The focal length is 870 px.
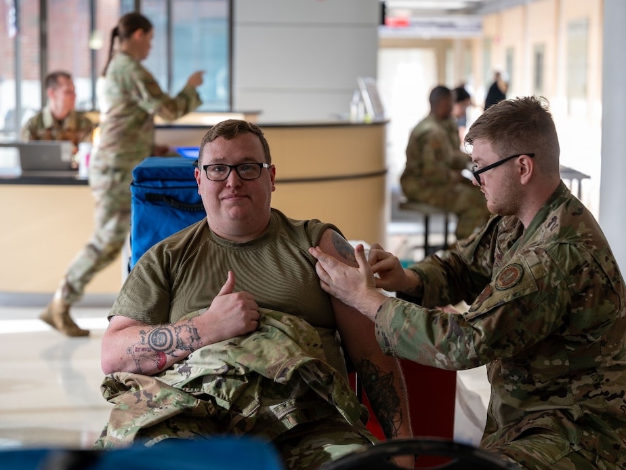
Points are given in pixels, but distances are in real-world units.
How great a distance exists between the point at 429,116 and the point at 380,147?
60 cm

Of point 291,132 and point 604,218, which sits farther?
point 291,132

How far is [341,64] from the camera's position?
9539mm

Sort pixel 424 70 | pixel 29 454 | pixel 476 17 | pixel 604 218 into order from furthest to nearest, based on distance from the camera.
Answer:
pixel 424 70 → pixel 476 17 → pixel 604 218 → pixel 29 454

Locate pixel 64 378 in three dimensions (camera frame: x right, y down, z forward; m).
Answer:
(-1.17, 0.67, 4.13)

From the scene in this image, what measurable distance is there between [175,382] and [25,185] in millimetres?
3862

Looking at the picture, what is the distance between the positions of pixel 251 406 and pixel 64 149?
4.20 m

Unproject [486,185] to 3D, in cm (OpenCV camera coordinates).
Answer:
(36, -10, 181)

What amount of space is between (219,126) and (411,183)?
14.7 feet

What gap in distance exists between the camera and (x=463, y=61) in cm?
2733

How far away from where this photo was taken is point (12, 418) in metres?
3.58

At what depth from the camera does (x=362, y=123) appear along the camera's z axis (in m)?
5.91

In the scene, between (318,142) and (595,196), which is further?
(595,196)

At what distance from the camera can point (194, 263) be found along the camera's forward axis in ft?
6.83

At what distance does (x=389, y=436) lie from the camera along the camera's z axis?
6.59ft

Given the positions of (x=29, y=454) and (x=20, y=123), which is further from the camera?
(x=20, y=123)

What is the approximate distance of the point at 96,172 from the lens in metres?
4.79

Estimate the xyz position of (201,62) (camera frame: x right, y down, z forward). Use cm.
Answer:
(-137, -211, 1071)

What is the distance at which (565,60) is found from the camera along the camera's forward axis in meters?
15.2

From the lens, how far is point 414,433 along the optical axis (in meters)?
2.55

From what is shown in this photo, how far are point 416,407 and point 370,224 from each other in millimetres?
3627

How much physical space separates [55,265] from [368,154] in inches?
87.2

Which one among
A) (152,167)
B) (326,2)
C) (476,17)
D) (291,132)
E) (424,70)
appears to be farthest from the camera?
(424,70)
